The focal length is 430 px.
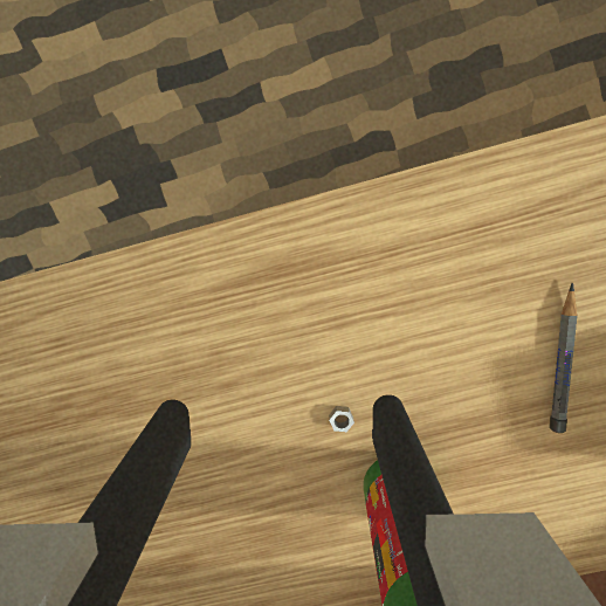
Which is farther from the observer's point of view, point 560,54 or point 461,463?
point 560,54

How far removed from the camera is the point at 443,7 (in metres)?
0.911

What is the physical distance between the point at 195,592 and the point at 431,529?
28.0cm

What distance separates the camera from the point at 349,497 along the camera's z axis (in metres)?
0.273

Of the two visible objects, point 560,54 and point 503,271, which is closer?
point 503,271

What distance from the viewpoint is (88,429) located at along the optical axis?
26.7cm

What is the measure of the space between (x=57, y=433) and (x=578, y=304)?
0.316 metres

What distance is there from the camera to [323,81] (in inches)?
37.56

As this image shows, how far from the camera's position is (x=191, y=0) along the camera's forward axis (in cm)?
92.3

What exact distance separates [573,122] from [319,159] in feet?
1.910

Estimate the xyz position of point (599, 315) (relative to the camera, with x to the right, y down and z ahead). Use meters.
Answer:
(0.167, 0.007, 0.240)

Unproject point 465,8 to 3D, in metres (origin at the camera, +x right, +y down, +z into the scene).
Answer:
(0.350, -0.637, 0.911)

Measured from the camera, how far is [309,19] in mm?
925

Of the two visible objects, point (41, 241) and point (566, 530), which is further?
point (41, 241)

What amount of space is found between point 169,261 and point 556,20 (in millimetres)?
1090

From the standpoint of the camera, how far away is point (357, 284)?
0.240m

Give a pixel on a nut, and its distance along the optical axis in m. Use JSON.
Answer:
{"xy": [341, 425], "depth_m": 0.258}

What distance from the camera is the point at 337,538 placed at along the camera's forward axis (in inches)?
11.04

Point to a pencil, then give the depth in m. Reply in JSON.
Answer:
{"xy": [564, 364], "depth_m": 0.239}
